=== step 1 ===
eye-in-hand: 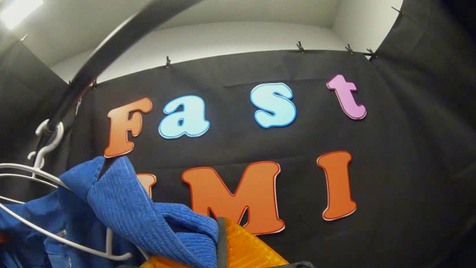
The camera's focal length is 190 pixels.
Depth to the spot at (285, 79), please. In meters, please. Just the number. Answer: 0.903
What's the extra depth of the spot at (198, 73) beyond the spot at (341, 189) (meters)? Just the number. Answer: 0.316
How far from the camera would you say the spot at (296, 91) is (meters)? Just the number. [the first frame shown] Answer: 0.861
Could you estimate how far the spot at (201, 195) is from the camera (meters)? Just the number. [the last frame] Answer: 0.677
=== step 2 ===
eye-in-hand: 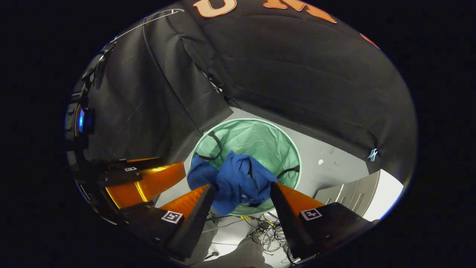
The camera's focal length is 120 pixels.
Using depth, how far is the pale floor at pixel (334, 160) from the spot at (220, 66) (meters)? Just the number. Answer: 0.989
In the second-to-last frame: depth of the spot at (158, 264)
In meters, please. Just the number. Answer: 0.072
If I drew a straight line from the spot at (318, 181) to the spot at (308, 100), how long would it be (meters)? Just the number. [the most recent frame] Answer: 0.544
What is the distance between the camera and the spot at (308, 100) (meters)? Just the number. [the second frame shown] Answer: 0.559
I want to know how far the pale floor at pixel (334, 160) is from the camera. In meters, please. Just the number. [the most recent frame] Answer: 0.587
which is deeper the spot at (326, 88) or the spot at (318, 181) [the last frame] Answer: spot at (318, 181)
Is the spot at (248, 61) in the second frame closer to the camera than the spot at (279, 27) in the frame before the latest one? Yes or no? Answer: Yes
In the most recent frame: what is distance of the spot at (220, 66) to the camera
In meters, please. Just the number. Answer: 0.598
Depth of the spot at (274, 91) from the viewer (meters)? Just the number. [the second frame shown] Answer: 0.625
